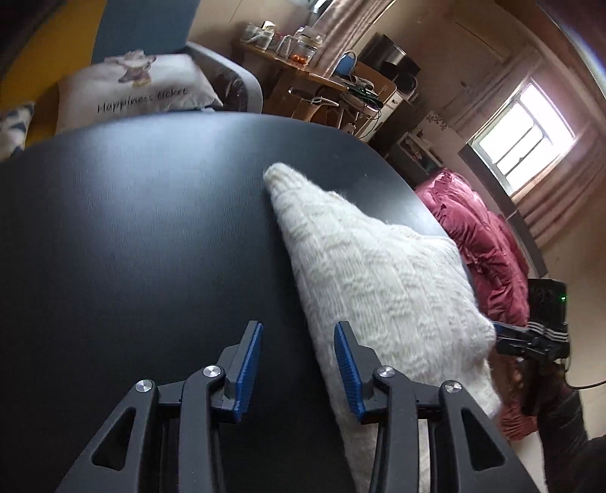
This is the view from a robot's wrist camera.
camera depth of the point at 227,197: 21.6 centimeters
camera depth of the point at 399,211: 40.1 centimeters
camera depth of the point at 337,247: 15.4 centimeters
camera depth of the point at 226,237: 19.2 centimeters
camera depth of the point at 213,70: 52.0 centimeters
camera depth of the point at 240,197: 22.3 centimeters
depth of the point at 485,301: 70.6 centimeters
